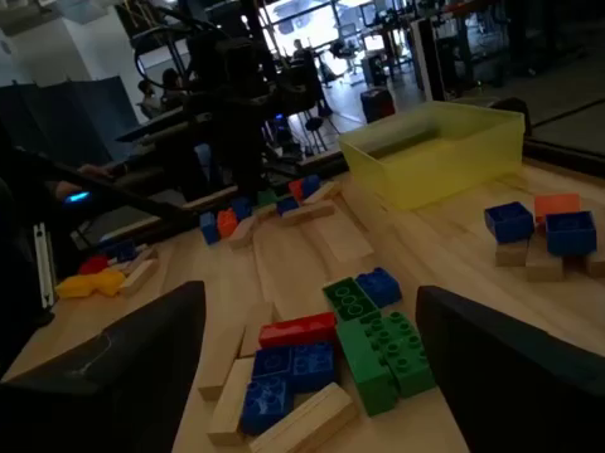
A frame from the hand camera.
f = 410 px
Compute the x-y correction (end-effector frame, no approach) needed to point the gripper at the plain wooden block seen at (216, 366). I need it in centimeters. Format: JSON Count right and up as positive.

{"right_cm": -6, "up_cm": -18}

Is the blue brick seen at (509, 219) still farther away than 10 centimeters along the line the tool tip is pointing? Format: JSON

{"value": true}

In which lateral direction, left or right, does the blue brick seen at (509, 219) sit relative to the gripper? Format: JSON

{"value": "right"}

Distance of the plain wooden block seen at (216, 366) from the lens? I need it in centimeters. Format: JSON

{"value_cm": 35}

